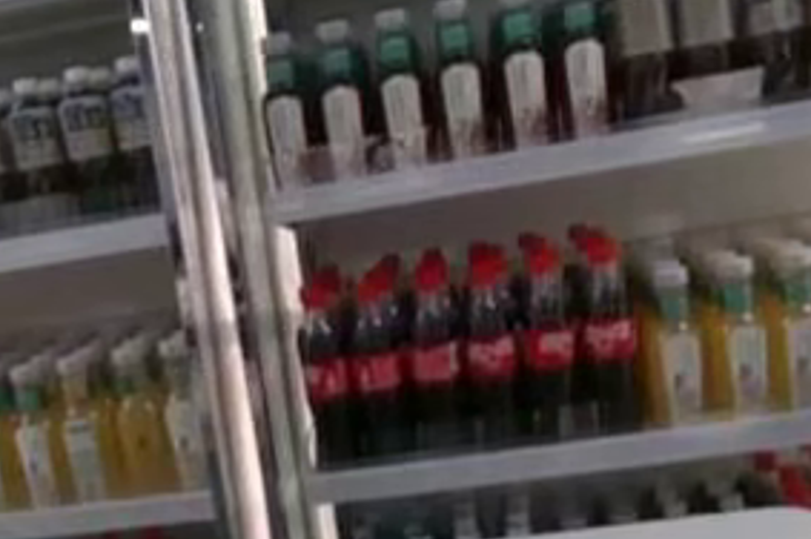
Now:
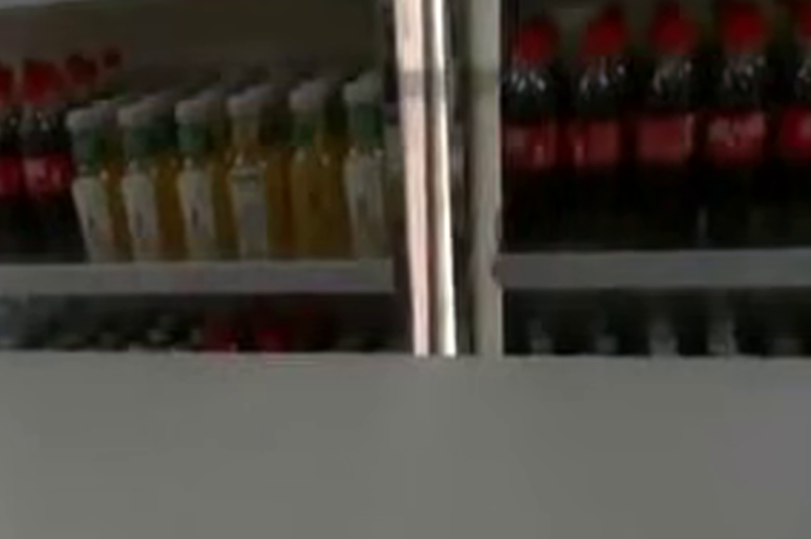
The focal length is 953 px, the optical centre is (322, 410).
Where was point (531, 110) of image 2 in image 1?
[318, 349]
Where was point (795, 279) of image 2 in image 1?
[560, 469]
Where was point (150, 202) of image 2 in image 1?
out of view
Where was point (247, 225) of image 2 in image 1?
[83, 470]
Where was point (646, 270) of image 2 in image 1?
[437, 475]
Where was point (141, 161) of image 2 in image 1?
out of view
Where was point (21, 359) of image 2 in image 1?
out of view
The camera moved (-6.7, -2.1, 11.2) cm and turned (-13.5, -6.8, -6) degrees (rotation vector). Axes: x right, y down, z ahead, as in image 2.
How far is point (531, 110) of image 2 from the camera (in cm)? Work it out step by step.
In image 1: (318, 349)
Lens distortion: small
Corrected for the turn = (318, 349) rotated by (13.5, 6.8, 6) degrees = (453, 121)
Disparity in x = 453 - 531 = -78 px
Pixels from centre = 453 - 322 = 131 px
Depth = (focal length · move right - pixels from centre · move ahead) / disparity = (953 · (-6.7) - 131 · 11.2) / (-78) = (-6385.1 - 1467.2) / (-78) = -7852.3 / (-78) = 100.7 cm
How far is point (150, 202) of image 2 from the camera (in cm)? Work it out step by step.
In image 1: out of view, so can't triangulate
Estimated depth ≈ 118.9 cm
